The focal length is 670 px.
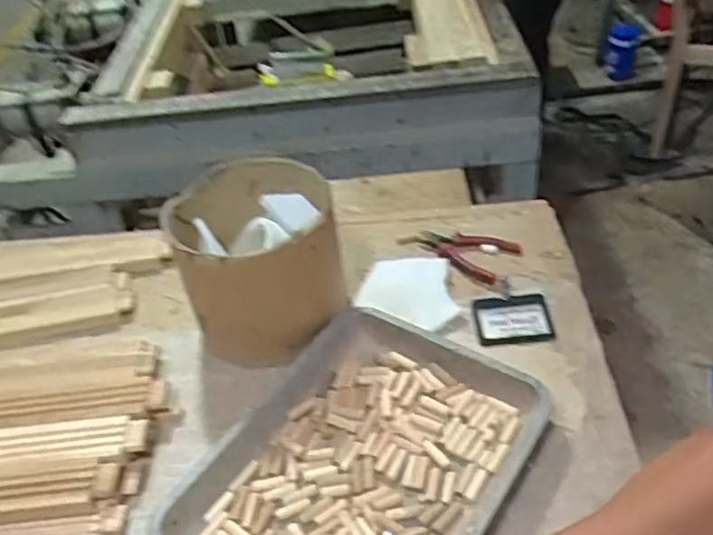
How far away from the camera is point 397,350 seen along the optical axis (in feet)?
2.824

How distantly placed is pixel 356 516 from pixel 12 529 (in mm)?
362

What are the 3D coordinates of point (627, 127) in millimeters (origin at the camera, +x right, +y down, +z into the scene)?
(1025, -529, 2533)

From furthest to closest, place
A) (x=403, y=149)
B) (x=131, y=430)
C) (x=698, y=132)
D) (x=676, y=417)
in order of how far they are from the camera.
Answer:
(x=698, y=132) > (x=676, y=417) > (x=403, y=149) > (x=131, y=430)

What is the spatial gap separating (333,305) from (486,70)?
0.680 m

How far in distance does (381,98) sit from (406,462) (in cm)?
78.3

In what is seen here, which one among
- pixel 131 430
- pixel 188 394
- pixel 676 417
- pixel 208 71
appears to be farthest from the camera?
pixel 208 71

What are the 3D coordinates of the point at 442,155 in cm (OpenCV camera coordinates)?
(17.8, -23.0, 138.0)

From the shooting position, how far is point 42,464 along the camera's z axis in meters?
0.743

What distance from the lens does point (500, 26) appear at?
4.616 ft

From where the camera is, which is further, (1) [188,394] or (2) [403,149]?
(2) [403,149]

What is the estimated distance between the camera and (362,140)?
1344mm

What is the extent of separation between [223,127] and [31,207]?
0.480 metres

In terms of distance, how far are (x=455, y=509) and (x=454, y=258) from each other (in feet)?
1.302

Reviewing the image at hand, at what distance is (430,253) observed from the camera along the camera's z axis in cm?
101.9

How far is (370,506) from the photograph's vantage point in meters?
0.711

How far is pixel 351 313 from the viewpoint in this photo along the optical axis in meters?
0.873

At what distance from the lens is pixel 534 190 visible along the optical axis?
1.516m

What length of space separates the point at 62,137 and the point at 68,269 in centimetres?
52.2

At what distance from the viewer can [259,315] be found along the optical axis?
31.26 inches

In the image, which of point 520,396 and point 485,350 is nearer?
point 520,396

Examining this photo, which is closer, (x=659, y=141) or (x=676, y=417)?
(x=676, y=417)

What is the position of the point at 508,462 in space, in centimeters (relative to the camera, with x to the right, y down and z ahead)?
(16.6, 21.3, 73.2)
